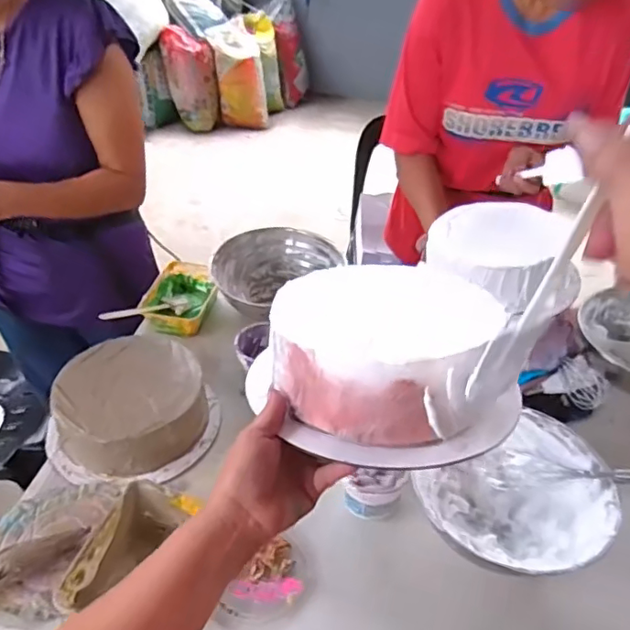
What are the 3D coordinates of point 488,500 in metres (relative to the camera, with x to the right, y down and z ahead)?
(0.226, 0.242, 0.701)

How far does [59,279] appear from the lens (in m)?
0.957

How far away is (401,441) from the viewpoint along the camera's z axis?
419 millimetres

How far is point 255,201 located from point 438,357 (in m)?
2.352

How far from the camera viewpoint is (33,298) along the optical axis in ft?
3.186

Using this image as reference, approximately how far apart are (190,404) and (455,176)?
2.198 ft

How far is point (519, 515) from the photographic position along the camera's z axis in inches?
27.33

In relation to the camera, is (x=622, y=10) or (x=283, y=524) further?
(x=622, y=10)

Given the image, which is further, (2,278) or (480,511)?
(2,278)

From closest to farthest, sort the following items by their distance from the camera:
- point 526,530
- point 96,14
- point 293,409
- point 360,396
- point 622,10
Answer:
point 360,396 < point 293,409 < point 526,530 < point 96,14 < point 622,10

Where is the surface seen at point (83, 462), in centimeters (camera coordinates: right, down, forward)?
(-31.3, 20.1, 74.2)

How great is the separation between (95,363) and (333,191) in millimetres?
1990

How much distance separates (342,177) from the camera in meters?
2.697

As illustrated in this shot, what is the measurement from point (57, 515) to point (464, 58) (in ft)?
3.145

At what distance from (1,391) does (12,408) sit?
101 millimetres

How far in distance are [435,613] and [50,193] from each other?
75.3 centimetres

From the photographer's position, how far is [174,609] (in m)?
0.362

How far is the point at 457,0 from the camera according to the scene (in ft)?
3.105

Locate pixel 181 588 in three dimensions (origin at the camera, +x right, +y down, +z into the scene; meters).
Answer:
(-0.091, 0.187, 0.369)

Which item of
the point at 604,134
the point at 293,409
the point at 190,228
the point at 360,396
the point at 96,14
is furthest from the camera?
the point at 190,228

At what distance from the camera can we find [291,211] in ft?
8.293

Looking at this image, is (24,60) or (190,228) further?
(190,228)

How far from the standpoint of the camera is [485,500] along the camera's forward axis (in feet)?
2.306
